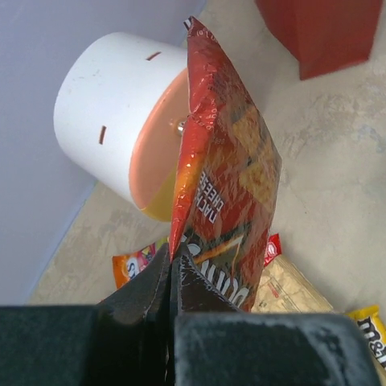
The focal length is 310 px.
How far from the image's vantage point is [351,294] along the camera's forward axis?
443 mm

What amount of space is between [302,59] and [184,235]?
18.23 inches

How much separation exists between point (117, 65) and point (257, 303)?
368 millimetres

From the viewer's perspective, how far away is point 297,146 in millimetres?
531

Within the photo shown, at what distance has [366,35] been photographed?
46.7cm

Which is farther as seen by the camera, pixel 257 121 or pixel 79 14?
pixel 79 14

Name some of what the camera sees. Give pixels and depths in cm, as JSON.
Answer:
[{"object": "tabletop", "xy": [348, 194], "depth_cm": 48.1}]

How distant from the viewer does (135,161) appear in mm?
350

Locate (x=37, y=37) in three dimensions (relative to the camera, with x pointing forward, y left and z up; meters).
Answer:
(0.470, 0.236, 0.236)

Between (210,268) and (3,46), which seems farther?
(3,46)

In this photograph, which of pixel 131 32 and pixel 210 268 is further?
pixel 131 32

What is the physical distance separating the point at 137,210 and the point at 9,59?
323 mm

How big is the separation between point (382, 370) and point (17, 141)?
2.020 feet

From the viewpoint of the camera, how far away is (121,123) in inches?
14.02

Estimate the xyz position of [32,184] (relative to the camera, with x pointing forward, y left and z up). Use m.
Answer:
(0.567, 0.295, 0.015)

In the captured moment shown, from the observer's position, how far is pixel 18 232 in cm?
58.5

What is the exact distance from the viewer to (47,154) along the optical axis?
0.57 m

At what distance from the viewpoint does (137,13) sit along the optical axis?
0.59 meters
